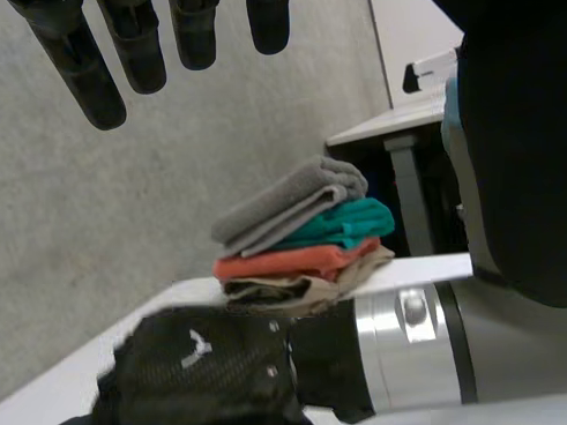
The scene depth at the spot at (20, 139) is 73.7 centimeters.
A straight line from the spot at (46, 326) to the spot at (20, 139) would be 30.8 centimeters long.
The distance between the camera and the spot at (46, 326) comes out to 73.0 centimeters.
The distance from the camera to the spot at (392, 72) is 250.6 centimeters.
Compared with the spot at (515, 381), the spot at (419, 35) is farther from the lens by 216.3 centimeters.
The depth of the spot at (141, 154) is 96.2 centimeters.
